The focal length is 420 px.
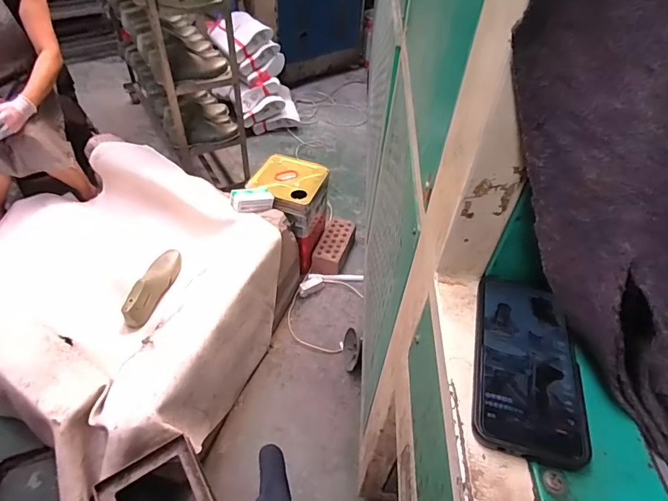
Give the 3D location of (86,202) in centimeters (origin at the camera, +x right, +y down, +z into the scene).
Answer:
(-95.4, -18.4, 161.1)

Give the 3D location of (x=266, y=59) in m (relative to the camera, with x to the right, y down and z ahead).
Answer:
(-0.343, -0.972, 2.123)

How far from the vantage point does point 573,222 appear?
0.979 feet

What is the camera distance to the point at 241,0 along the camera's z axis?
2.402m

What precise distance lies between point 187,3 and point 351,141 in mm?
1126

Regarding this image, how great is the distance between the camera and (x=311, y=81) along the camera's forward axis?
2.705 meters

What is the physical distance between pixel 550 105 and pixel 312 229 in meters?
1.241

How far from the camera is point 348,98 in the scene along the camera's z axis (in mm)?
2508

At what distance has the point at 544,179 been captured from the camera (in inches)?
11.76

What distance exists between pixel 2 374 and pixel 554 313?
3.567 feet

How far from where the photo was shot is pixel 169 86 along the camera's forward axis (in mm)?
1403

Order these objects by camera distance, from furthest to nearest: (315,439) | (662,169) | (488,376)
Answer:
(315,439), (488,376), (662,169)

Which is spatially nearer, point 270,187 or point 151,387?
point 151,387

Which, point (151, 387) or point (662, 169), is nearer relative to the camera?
point (662, 169)

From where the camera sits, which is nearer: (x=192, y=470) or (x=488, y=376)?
(x=488, y=376)

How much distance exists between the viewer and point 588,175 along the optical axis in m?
0.275

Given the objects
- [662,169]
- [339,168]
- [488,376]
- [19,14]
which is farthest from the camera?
[339,168]

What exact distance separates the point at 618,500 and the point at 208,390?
91.9 cm

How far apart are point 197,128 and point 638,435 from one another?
1585 mm

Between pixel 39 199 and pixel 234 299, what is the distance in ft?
3.377

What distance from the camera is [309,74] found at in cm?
263.3

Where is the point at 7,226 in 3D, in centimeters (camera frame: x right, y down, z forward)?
(-108.8, -8.0, 139.2)

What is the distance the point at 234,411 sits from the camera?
1208 mm
